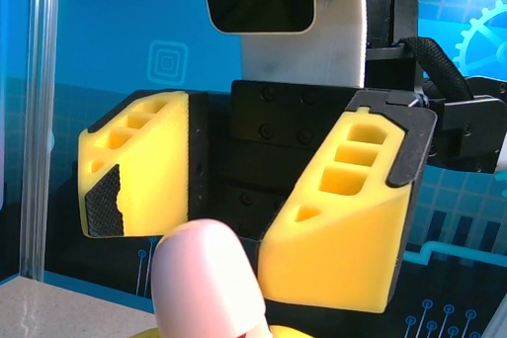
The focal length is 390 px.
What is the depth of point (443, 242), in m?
0.662
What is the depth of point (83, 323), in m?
0.683
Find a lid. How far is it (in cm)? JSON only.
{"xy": [209, 302], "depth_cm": 6.4}
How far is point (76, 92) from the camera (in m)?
0.763
